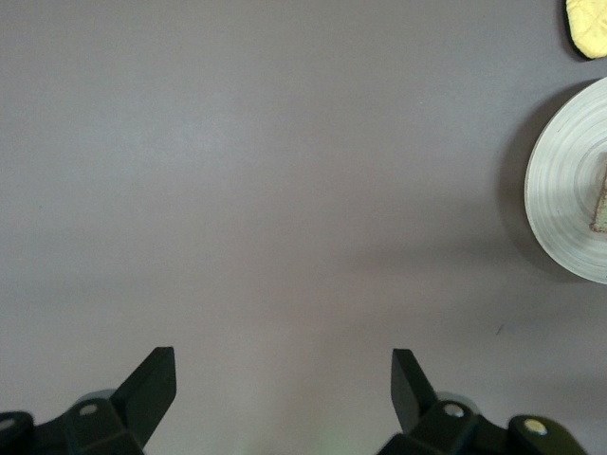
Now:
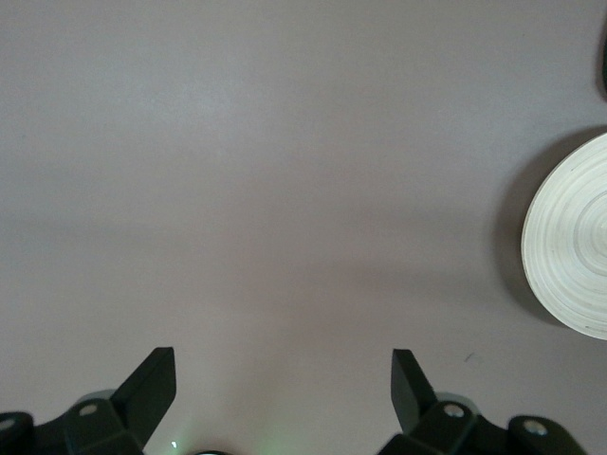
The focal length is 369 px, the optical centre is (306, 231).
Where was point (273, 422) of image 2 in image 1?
[325, 430]
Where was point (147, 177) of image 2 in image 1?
[160, 221]
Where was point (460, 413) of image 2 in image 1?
on the gripper
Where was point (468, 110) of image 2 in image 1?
[447, 96]
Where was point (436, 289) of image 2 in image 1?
[454, 270]
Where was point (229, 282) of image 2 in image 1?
[256, 303]
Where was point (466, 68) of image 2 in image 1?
[437, 58]
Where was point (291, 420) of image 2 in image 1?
[342, 425]
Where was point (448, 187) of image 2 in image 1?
[444, 171]
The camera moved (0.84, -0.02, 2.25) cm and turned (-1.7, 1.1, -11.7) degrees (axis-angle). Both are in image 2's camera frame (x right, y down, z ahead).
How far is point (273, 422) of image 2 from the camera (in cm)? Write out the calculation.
Same point in image 1: (325, 430)
Lens distortion: small
With the camera's turn undone = (325, 430) rotated by (1.7, -1.1, 11.7) degrees = (279, 415)
Disparity in y = 415 − 422 = -7 px, too small to triangulate
Estimated depth ≈ 62.1 cm
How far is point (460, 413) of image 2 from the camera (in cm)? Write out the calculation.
Same point in image 1: it moves with the camera, so can't triangulate
Estimated depth ≈ 10.4 cm
